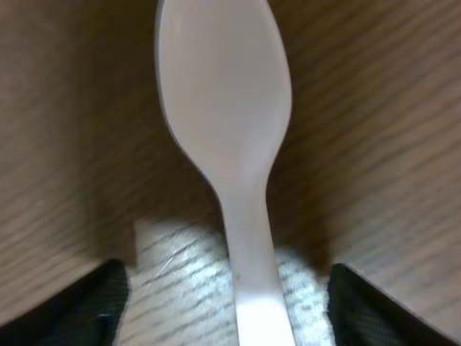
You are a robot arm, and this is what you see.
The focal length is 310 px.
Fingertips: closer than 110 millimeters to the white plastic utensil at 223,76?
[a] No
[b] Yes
[b]
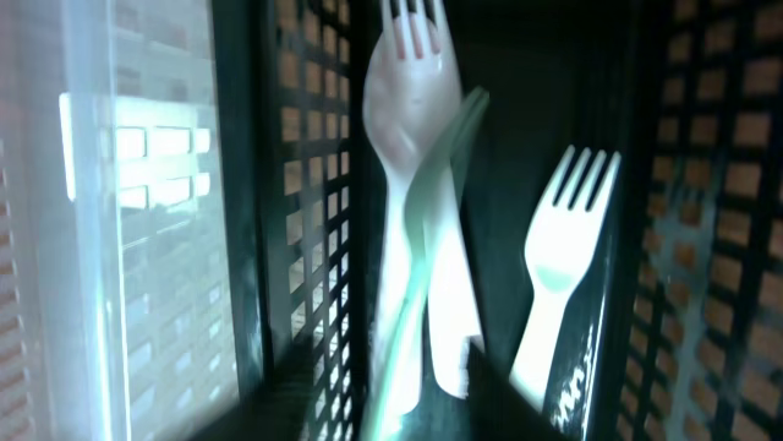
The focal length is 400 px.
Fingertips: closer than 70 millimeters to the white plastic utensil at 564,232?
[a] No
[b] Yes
[a]
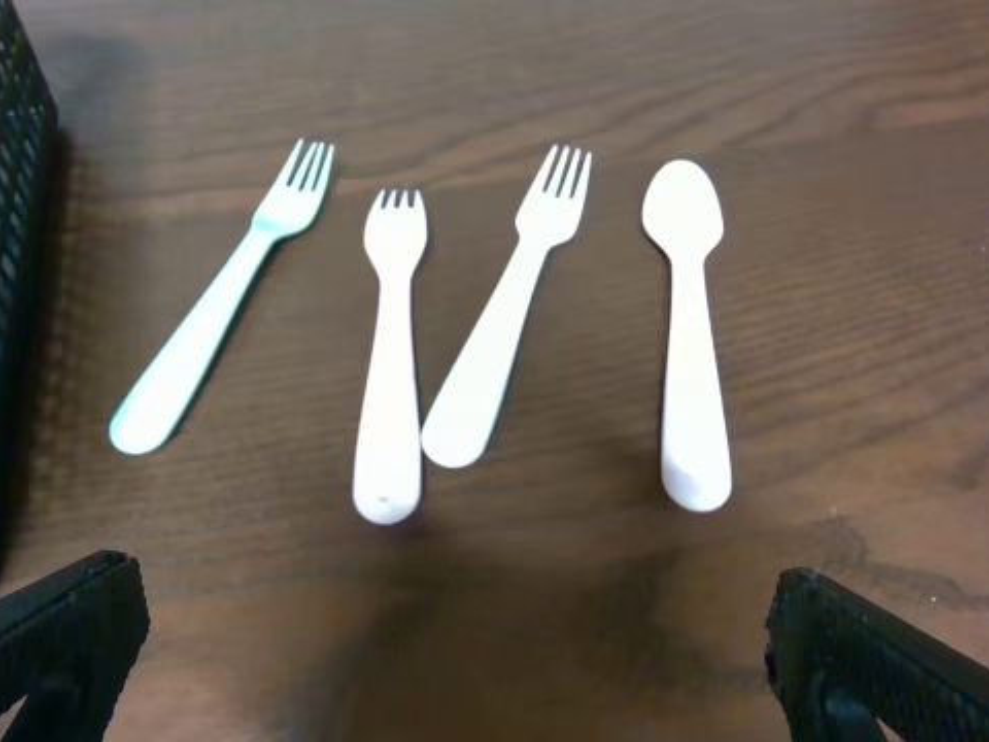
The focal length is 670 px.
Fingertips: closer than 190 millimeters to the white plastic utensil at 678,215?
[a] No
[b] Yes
[a]
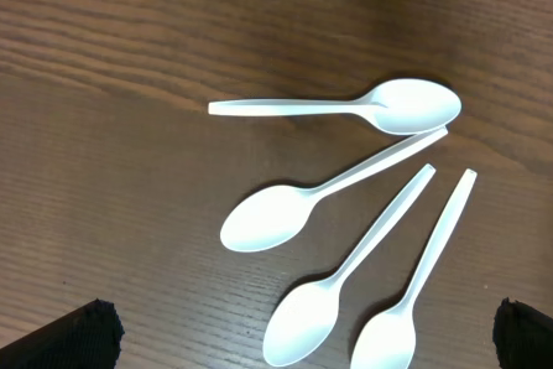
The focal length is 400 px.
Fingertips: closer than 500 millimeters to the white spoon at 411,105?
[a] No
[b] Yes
[b]
